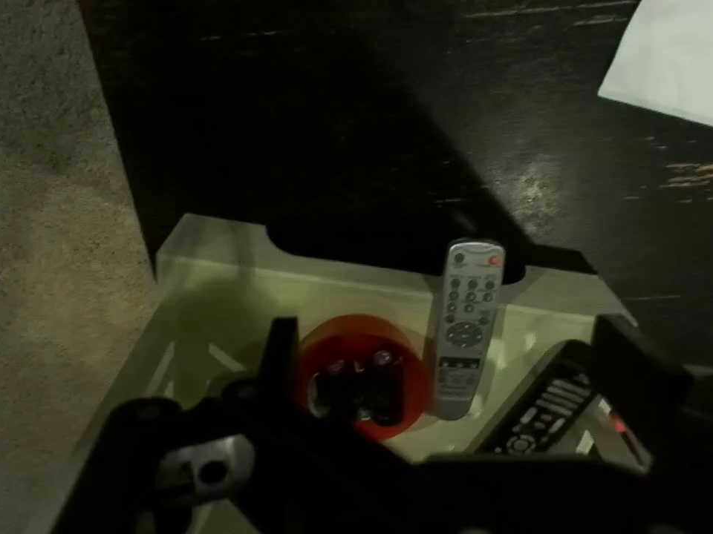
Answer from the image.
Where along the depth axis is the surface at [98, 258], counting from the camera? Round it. Somewhere near 40 inches.
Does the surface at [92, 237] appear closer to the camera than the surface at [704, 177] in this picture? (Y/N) N
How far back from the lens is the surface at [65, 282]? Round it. The depth is 41 inches.
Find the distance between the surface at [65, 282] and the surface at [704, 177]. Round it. It comes to 40 inches.
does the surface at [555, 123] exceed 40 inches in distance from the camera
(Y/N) N
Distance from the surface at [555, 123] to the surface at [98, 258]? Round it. Around 33 inches, point to point.
